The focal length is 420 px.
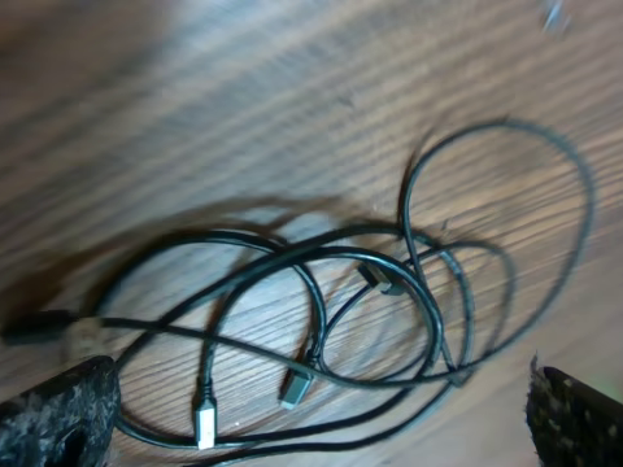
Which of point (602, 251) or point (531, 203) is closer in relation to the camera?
point (531, 203)

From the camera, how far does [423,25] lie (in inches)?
5.97

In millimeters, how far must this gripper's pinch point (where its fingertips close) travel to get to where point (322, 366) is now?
134

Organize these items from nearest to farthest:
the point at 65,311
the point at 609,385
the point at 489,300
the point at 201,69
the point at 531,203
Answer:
the point at 201,69 < the point at 65,311 < the point at 531,203 < the point at 489,300 < the point at 609,385

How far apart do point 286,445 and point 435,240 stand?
0.151m

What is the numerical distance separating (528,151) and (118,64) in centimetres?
17.7

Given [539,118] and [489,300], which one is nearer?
[539,118]

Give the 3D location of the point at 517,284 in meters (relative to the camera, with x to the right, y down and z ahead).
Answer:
(0.124, 0.031, 0.247)

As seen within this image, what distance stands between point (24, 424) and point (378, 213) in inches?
5.77

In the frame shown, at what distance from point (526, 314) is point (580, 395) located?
8.34 inches

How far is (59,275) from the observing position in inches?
6.15

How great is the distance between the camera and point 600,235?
0.820ft

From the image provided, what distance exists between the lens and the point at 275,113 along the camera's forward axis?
0.497 ft

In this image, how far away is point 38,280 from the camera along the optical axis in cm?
15.5

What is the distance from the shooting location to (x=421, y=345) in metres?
0.246

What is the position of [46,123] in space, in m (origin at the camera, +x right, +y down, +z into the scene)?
(-0.081, -0.033, 0.131)

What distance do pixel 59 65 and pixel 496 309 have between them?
0.806ft

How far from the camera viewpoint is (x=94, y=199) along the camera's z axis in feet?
0.481

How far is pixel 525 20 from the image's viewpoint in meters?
0.163

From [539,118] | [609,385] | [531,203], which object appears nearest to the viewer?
[539,118]

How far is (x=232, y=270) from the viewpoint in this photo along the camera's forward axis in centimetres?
17.8

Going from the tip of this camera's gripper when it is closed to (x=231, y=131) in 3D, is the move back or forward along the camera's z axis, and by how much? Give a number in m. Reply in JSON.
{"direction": "forward", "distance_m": 0.055}

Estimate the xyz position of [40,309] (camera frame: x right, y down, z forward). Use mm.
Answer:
(-101, 28, 160)

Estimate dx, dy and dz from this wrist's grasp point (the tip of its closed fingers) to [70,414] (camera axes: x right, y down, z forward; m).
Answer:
(-0.048, 0.000, -0.015)

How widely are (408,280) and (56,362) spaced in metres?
0.153

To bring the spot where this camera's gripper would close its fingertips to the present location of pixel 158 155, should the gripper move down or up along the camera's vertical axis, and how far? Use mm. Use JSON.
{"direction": "up", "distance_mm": 61}

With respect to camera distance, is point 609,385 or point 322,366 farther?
point 609,385
